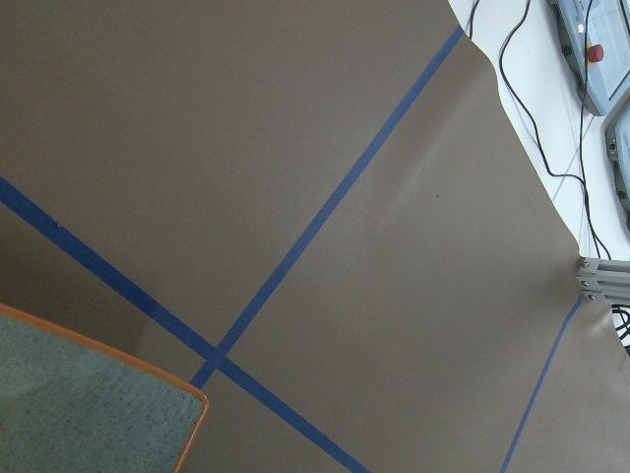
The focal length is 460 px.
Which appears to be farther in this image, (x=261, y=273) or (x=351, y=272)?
(x=351, y=272)

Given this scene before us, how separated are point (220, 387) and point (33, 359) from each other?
5.45 inches

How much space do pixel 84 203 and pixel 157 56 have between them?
0.339 ft

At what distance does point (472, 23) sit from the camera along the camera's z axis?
2.126 ft

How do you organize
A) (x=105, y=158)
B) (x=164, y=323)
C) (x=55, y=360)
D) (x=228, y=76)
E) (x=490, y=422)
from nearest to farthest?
(x=55, y=360) < (x=105, y=158) < (x=164, y=323) < (x=228, y=76) < (x=490, y=422)

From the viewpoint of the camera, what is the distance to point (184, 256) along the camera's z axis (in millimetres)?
304

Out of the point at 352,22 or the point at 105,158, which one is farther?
the point at 352,22

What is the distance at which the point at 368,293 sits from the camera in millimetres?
402

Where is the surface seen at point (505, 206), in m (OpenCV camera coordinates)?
(0.217, -0.037, 0.522)

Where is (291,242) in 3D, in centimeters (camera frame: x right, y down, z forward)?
(-1.8, 0.3, 35.3)

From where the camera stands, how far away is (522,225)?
54.4 centimetres

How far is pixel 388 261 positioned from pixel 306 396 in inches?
5.42

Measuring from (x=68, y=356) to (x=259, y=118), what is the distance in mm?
200

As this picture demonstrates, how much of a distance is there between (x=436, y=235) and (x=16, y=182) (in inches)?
13.79

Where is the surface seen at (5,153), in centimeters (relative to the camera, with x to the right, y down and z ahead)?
(-16.6, -4.6, 24.4)

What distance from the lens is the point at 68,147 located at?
26.2 centimetres

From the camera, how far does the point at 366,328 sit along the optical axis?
1.318 ft

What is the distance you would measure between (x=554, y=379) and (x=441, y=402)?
0.233m

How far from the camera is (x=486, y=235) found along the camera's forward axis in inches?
19.79

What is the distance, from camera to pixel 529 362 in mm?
563

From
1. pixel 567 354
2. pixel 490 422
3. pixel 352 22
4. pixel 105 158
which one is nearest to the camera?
pixel 105 158

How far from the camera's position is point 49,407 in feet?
0.725

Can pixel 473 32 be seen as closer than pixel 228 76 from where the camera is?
No
